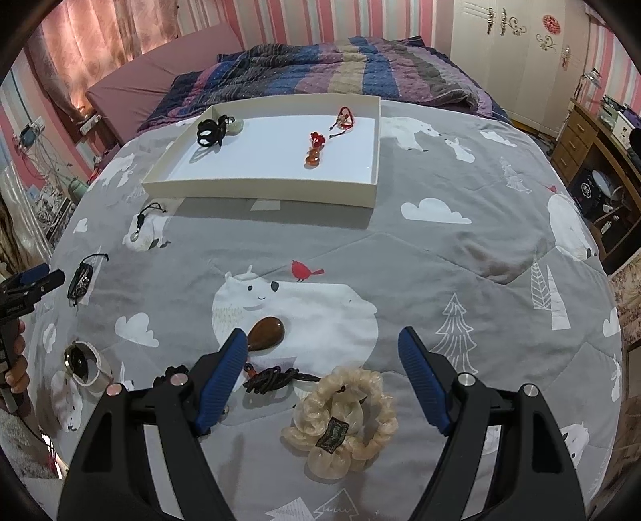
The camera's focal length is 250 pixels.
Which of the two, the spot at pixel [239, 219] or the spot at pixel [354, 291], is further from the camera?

The spot at pixel [239, 219] is further.

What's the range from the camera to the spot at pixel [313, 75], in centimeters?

Maybe 105.8 cm.

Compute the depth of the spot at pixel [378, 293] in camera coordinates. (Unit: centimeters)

Somewhere near 20.8 cm.

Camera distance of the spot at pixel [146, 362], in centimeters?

Close to 18.7 cm.

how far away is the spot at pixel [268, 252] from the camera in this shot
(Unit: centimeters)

About 23.9 cm.

